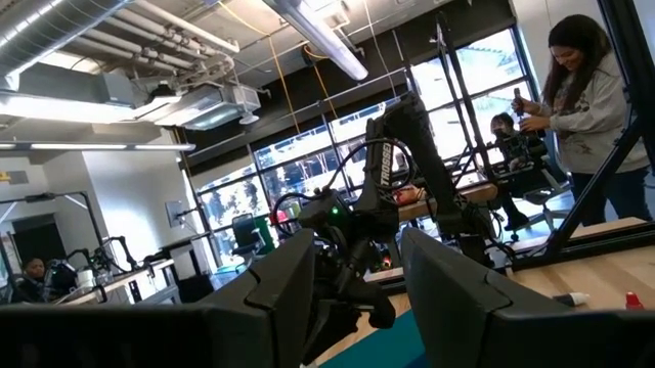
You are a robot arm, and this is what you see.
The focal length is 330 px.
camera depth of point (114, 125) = 4.4 m
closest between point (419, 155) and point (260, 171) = point (419, 155)
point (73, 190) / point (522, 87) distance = 5.6 m
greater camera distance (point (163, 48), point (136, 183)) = point (136, 183)
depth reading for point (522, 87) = 3.8 m
